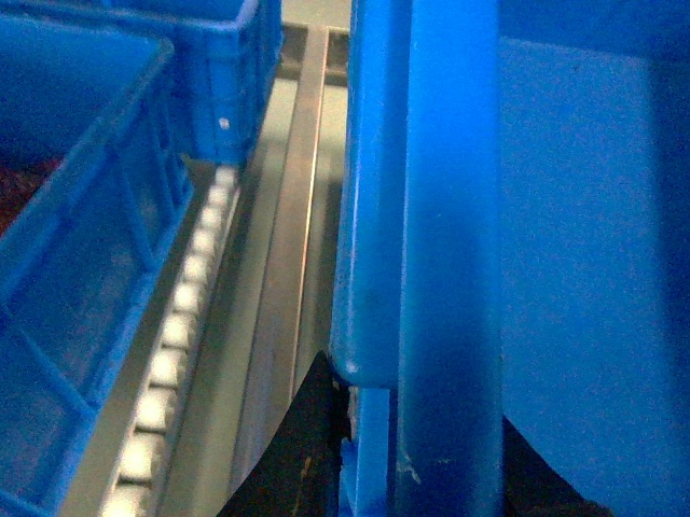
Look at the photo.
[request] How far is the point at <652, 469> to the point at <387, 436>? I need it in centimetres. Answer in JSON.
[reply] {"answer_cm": 21.7}
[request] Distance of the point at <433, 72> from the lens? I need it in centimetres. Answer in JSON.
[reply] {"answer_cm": 6.8}
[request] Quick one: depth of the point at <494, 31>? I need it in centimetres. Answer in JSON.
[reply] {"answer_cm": 6.9}
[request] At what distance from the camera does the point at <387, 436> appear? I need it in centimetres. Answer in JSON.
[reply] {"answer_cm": 6.4}
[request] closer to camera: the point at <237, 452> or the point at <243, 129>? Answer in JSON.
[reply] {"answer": "point at <237, 452>"}
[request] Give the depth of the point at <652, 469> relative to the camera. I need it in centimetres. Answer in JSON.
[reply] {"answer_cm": 21.2}
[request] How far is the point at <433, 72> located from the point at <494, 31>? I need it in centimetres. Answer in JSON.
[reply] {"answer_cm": 1.2}
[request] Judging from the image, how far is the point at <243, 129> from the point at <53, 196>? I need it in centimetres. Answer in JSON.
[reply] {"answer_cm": 27.4}
